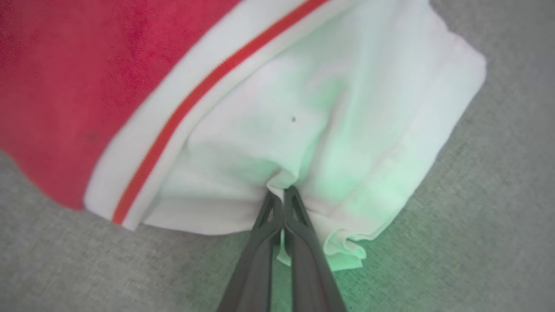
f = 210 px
Estimate depth: the surface at (406, 287). No need to be exact. Reply in plain English.
About 115mm.
How far apart, point to point, are the surface at (180, 242) and the surface at (197, 265)? No need to be exact. Reply in plain English.
roughly 14mm
Looking at this photo, what's the depth of the surface at (62, 103)? No need to be exact. Reply in plain English.
Roughly 80mm.
What is the true 3D distance from the surface at (422, 235) to the surface at (406, 287)? No need to be exact. Reply in plain English.
~31mm
